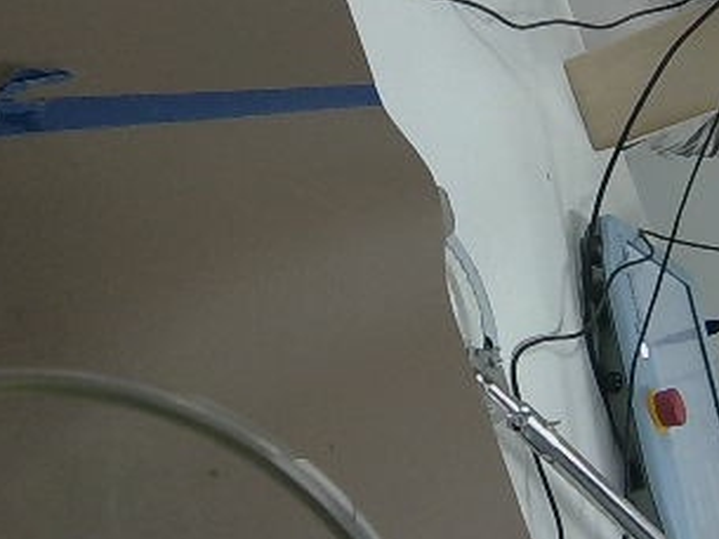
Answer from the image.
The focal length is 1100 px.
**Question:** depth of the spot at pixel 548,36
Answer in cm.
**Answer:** 102 cm

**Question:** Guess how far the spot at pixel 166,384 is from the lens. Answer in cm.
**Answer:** 31 cm

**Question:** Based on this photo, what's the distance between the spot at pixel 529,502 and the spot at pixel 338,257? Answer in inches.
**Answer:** 14 in

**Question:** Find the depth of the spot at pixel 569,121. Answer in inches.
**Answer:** 39 in

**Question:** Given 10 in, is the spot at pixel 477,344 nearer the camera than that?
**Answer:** No

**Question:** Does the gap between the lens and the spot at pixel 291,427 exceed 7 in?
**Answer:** Yes

